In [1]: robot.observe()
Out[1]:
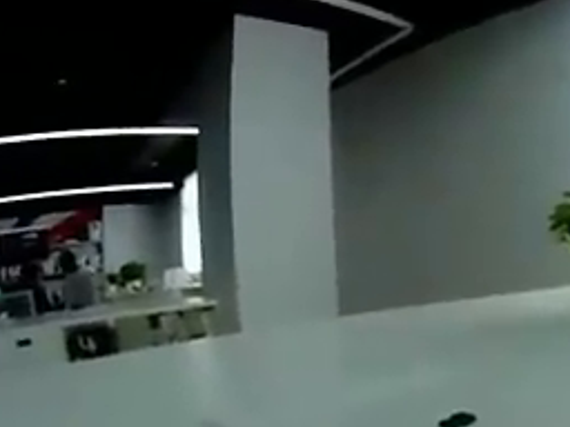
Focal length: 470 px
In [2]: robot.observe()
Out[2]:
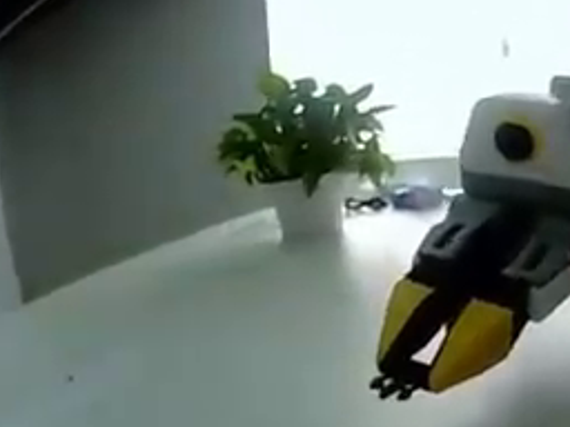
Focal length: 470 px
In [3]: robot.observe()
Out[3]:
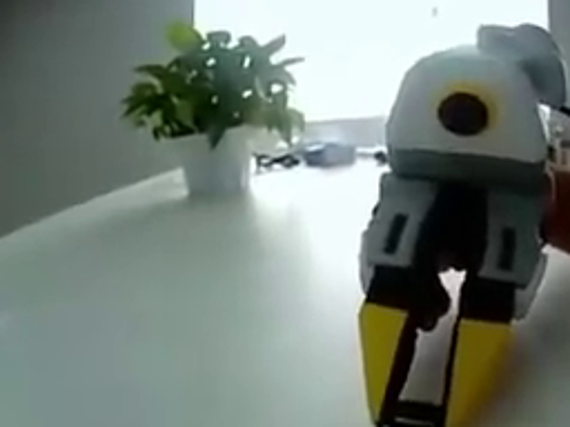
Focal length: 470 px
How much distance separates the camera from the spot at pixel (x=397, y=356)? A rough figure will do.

0.2 metres

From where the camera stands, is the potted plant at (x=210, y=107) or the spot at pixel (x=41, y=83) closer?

the potted plant at (x=210, y=107)

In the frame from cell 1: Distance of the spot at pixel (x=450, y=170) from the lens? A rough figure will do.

3.0 metres

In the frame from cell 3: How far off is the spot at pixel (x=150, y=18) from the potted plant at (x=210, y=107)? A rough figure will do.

1.9 metres

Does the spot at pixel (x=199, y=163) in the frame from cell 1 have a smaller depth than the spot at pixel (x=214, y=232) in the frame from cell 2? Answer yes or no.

no

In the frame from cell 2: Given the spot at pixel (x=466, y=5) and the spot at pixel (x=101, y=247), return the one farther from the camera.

the spot at pixel (x=101, y=247)

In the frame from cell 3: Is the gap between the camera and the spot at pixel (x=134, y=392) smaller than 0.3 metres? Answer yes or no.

yes

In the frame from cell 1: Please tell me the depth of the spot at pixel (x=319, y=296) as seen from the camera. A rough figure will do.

3.0 metres

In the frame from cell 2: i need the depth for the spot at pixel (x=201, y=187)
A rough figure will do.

2.7 metres

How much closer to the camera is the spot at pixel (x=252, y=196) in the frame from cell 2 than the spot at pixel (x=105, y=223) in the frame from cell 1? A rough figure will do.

2.7 metres

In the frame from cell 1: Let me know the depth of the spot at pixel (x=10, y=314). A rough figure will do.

3.5 metres

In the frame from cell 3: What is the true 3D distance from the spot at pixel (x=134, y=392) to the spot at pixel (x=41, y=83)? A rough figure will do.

2.9 metres

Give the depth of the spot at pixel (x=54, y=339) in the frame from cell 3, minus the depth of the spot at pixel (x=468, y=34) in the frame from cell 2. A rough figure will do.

-1.9 metres

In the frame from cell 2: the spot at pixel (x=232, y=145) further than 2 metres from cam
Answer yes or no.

no

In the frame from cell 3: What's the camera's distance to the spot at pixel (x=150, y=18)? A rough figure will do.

2.4 metres

